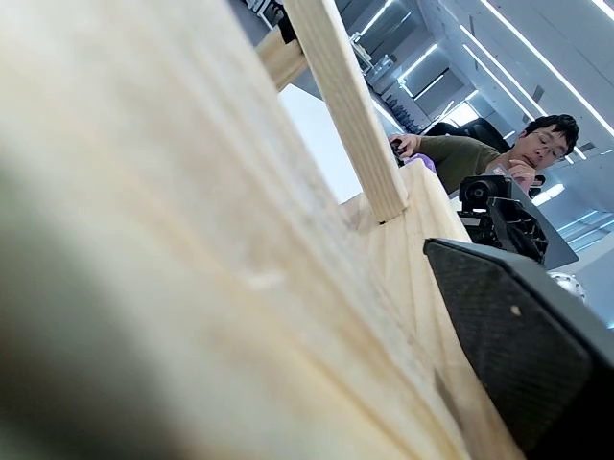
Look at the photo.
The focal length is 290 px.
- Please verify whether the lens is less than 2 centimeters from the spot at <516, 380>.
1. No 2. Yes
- 1
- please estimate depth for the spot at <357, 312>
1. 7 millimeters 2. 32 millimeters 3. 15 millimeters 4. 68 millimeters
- 4
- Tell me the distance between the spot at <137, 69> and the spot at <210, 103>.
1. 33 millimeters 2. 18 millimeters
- 2
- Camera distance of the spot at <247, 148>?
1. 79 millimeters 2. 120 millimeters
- 1
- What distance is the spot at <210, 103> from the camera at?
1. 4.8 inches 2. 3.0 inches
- 2
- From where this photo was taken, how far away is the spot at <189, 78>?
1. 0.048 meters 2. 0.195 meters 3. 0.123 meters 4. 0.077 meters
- 4
